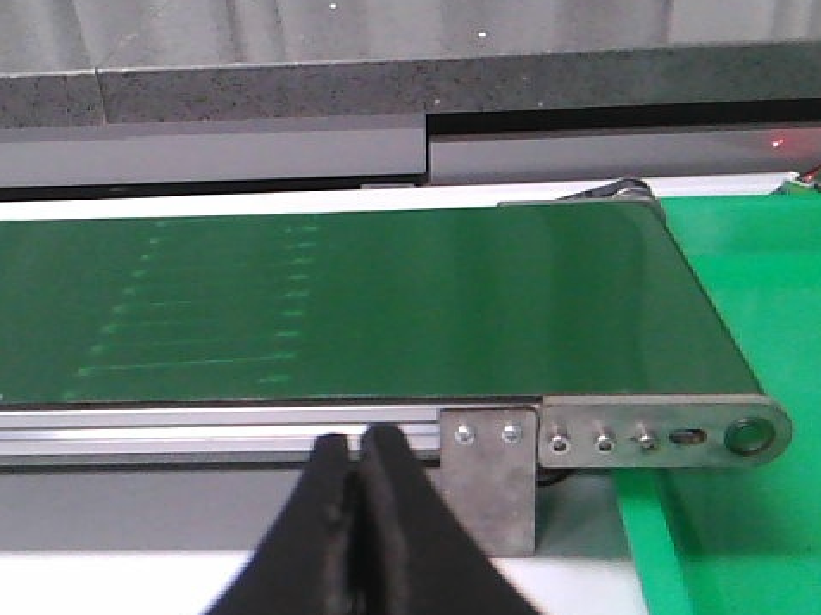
how far left-right is the green conveyor belt located at (566, 298) relative to the hand
No need to be exact. Answer: 82 millimeters right
How far must I translate sideways so my jaws align with the green tray located at (773, 567)? No need to be exact. Answer: 145 millimeters right
gripper cam: up or down to line up with the green tray located at (773, 567)? Answer: down
